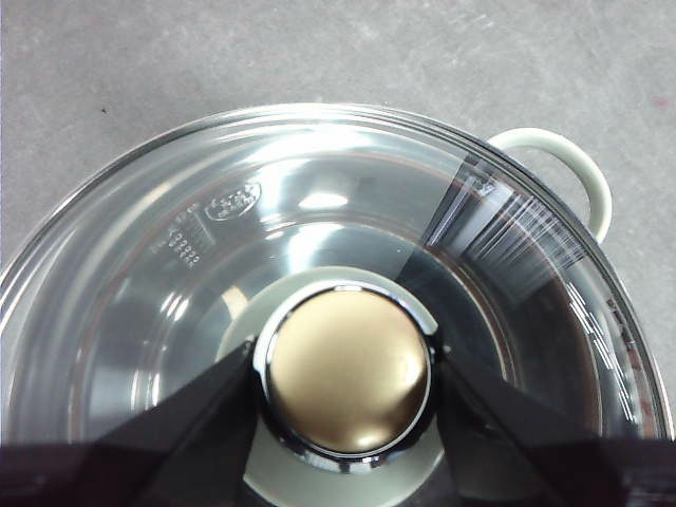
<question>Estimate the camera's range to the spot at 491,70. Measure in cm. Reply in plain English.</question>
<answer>Measured from the camera, the spot at 491,70 is 39.0 centimeters away.</answer>
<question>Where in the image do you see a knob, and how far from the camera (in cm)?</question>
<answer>346,371, 10.5 centimeters</answer>
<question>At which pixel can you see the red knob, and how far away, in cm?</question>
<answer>I can't tell, because I don't see any red knob.</answer>
